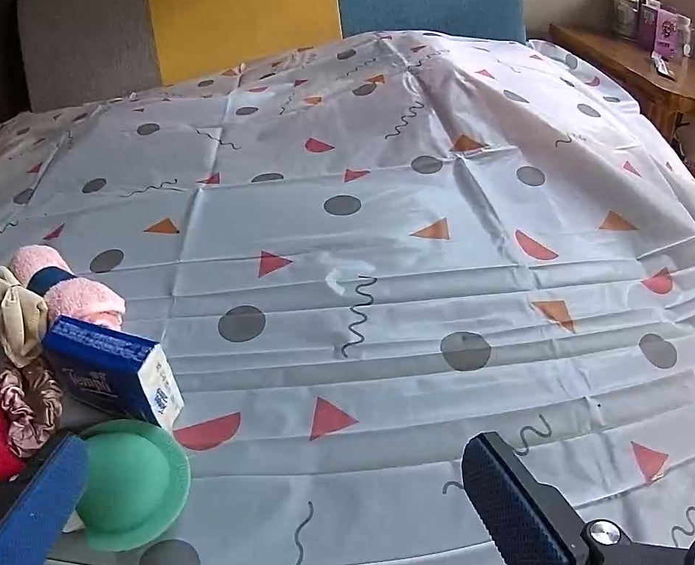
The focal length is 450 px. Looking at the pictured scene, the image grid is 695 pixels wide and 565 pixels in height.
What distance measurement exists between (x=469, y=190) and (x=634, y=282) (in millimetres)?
159

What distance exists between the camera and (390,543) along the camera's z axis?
17.9 centimetres

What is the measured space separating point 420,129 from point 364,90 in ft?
0.381

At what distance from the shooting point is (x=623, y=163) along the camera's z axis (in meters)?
0.368

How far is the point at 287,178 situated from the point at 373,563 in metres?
0.340

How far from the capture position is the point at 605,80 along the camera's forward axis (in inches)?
24.01

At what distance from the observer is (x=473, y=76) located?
467 mm

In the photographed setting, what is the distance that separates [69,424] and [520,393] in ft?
0.855

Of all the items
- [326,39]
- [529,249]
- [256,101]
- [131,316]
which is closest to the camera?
[131,316]

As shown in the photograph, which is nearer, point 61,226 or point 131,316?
point 131,316

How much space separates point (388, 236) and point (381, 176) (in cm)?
9.0

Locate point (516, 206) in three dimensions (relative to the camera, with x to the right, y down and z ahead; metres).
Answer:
(0.143, -0.064, 0.358)

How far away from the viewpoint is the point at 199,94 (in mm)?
711

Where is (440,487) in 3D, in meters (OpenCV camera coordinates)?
(0.048, 0.097, 0.198)

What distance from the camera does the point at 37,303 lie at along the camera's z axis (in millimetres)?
234

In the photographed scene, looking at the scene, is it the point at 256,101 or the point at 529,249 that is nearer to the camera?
the point at 529,249

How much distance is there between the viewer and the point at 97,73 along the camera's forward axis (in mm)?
793

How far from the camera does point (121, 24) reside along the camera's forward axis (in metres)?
0.743

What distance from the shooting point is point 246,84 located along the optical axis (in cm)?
66.1

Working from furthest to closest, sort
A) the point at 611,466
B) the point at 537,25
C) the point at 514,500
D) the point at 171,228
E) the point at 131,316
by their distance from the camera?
the point at 537,25 > the point at 171,228 > the point at 131,316 > the point at 611,466 > the point at 514,500

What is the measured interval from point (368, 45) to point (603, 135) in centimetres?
39.3

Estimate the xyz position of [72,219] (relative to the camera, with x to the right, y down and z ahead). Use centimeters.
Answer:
(-27.2, -6.7, 38.8)

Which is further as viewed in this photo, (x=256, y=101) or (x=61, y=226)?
(x=256, y=101)
